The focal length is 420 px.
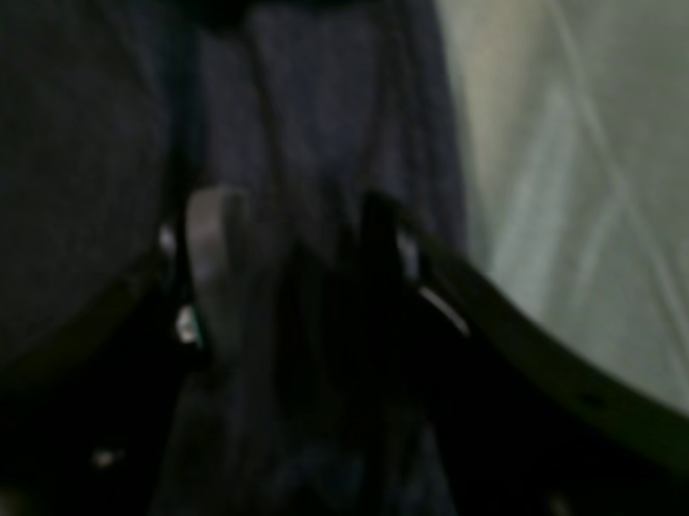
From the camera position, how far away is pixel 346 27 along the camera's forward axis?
0.429 feet

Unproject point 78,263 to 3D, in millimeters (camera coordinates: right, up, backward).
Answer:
(-89, -2, -134)

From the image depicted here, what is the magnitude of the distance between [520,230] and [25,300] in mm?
159

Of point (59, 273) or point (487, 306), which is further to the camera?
point (59, 273)

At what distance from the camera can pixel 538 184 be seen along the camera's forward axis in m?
0.128

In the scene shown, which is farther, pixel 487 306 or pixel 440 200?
pixel 440 200

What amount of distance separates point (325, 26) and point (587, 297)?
0.363 feet

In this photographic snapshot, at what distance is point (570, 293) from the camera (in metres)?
0.125

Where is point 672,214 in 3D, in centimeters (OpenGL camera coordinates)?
(8.9, 1.2, -12.4)

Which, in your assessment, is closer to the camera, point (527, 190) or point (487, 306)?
point (487, 306)

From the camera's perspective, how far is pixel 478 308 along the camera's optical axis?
0.076 meters

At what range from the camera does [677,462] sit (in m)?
0.047

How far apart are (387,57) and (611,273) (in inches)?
3.47

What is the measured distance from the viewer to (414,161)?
0.122 metres

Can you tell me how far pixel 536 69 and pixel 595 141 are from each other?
2.7 centimetres

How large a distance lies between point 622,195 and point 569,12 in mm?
57

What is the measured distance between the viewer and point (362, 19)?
13.0 cm

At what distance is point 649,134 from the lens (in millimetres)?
127

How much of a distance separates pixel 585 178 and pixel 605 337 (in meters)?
0.045

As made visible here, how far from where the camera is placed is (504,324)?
0.236 feet

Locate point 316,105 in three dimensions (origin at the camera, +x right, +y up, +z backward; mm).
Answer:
(-9, 46, -128)
